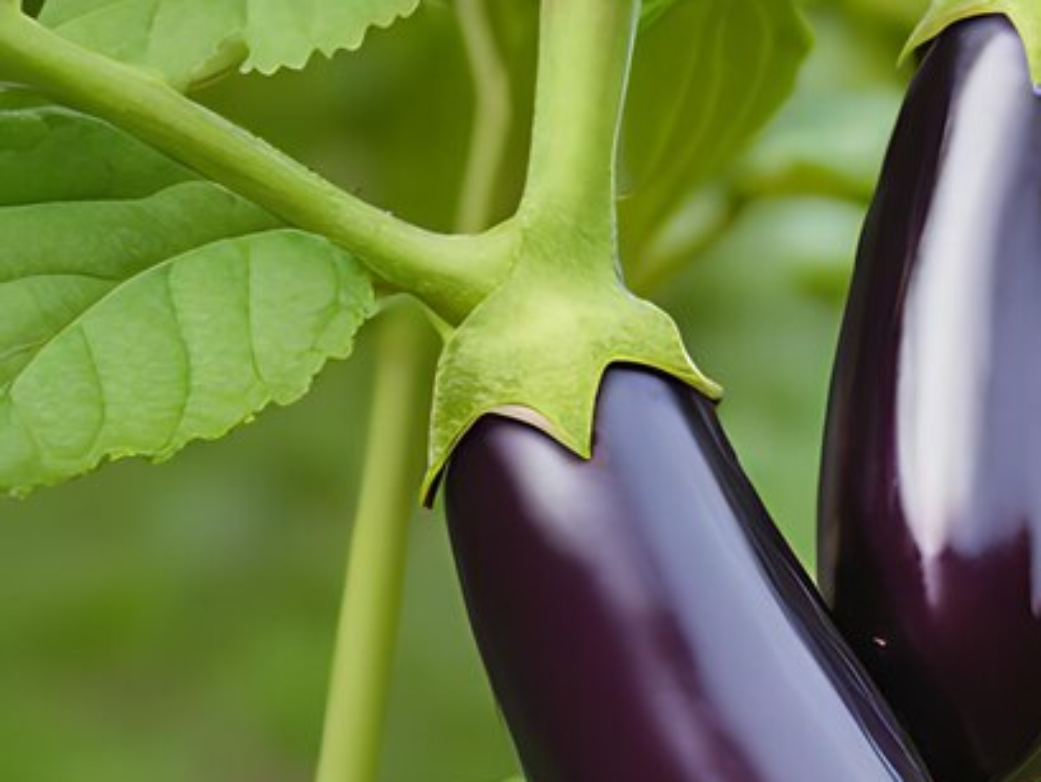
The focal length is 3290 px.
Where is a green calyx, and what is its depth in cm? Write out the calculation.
Position in the image: (551, 352)
Opposite edges: (433, 406), (657, 306)
Apparent size = sqrt((657 - 433)^2 + (406 - 306)^2) = 245 px
Real size: about 4.6 cm
Distance = focal length * real size / apparent size = 3290 * 4.6 / 245 = 61.8 cm
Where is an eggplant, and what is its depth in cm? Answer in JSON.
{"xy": [996, 406], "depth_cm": 63.0}
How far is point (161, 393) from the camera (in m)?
0.639
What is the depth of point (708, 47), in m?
0.799
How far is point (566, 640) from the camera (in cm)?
60.4
